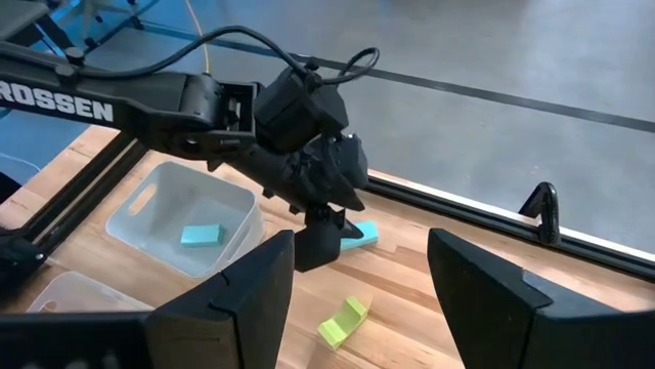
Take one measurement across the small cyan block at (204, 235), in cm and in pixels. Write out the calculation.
True size ~ 6.5 cm
Opposite edges: (181, 237), (221, 235)
Size in pixels = sqrt((221 - 181)**2 + (237 - 235)**2) = 40 px
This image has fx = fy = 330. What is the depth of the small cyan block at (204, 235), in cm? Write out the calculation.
Depth = focal length * true size / size in pixels = 330 * 6.5 / 40 = 53.6 cm
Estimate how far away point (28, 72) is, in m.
0.24
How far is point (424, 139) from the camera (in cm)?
172.3
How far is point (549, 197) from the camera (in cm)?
45.7
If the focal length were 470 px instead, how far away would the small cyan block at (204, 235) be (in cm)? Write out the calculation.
Depth = focal length * true size / size in pixels = 470 * 6.5 / 40 = 76.4 cm
